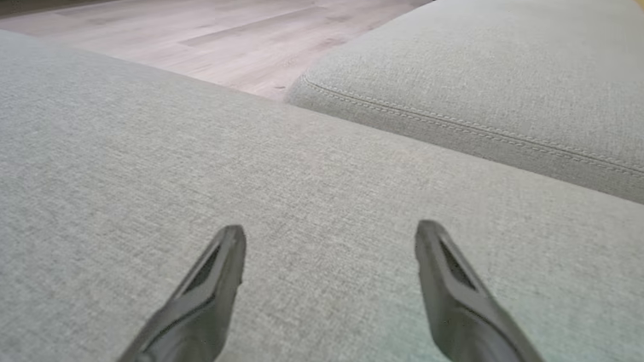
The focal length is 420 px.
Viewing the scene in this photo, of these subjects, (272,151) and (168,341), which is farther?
(272,151)

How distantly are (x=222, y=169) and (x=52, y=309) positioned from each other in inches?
3.37

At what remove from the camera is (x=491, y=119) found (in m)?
0.39

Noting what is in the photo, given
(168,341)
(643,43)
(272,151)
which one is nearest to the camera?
(168,341)

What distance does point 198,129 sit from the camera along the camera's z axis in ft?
0.71

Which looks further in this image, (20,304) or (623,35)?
(623,35)

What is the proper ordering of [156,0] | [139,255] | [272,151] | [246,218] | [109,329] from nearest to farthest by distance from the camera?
[109,329], [139,255], [246,218], [272,151], [156,0]

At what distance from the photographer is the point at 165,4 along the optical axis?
232.1cm

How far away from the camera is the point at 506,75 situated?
1.445ft

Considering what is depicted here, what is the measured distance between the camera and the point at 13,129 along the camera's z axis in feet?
0.64

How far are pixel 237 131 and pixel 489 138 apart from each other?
25.9 cm

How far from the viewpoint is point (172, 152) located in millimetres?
190

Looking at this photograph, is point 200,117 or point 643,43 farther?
point 643,43

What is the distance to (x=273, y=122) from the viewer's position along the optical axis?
0.766 feet

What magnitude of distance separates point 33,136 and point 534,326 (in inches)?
8.46

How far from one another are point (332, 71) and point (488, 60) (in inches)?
6.90

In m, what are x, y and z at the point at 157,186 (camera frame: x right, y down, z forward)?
(-0.064, 0.002, 0.164)

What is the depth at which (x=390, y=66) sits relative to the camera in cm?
45.9

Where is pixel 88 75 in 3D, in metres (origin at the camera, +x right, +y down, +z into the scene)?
(-0.151, -0.068, 0.276)

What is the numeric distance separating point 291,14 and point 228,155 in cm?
238.2

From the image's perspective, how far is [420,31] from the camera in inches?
22.80

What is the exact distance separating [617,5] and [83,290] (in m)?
1.39

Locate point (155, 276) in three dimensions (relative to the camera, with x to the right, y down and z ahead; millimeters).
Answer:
(-49, 28, 122)
